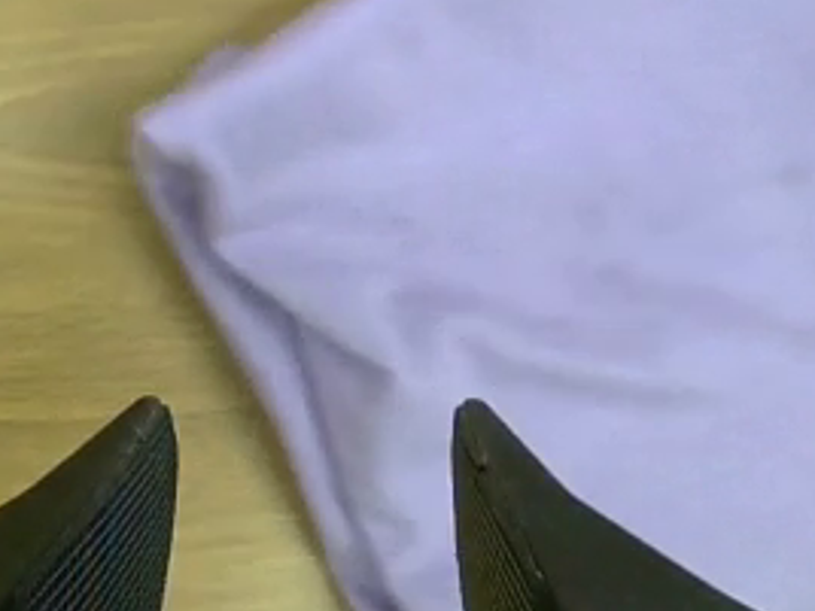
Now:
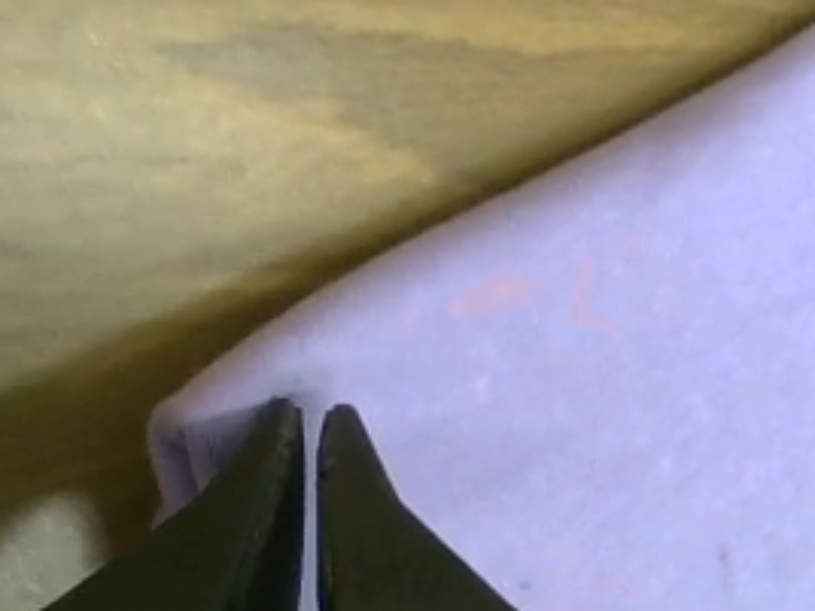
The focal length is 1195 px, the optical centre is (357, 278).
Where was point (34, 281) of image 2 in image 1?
out of view
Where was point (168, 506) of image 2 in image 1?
on the gripper
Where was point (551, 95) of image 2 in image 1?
out of view
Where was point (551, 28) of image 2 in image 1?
out of view
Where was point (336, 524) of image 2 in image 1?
on the gripper
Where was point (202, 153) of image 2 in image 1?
out of view
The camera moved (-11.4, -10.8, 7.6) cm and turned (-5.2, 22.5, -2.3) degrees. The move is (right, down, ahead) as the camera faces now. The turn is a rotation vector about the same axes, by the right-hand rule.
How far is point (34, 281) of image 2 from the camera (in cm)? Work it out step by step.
Match in image 1: out of view, so can't triangulate
Depth ~ 14.2 cm
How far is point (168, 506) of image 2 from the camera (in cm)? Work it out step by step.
Match in image 1: it moves with the camera, so can't triangulate
Depth ~ 15.4 cm
